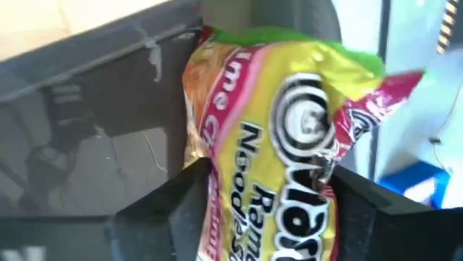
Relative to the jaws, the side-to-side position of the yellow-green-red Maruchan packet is 7 millimetres to the right.
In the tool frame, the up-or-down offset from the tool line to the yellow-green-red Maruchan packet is 41 millimetres up.
